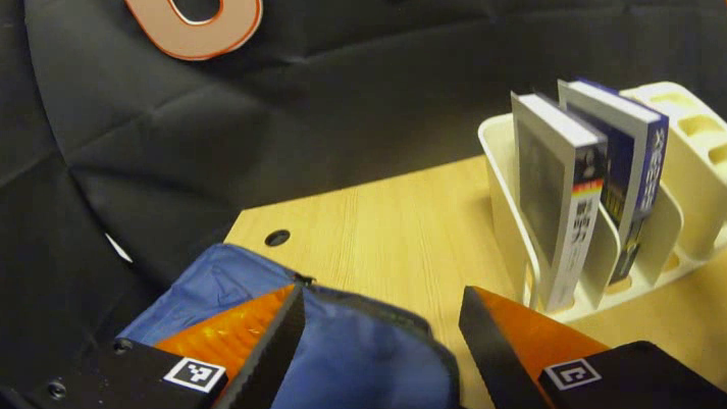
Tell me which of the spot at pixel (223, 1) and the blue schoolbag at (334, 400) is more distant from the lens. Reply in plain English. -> Measured from the camera, the farther of the spot at pixel (223, 1) and the blue schoolbag at (334, 400) is the spot at pixel (223, 1).
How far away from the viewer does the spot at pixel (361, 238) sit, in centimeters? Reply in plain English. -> Along the camera's viewing axis, the spot at pixel (361, 238) is 59.3 centimeters out.
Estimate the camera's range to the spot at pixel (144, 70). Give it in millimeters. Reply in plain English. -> The distance from the camera to the spot at pixel (144, 70) is 496 millimeters.
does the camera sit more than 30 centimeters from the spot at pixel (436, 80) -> yes
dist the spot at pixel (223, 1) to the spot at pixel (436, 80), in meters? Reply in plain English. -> The real-world distance between the spot at pixel (223, 1) and the spot at pixel (436, 80) is approximately 0.411 meters.
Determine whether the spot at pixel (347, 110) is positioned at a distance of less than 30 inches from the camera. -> yes
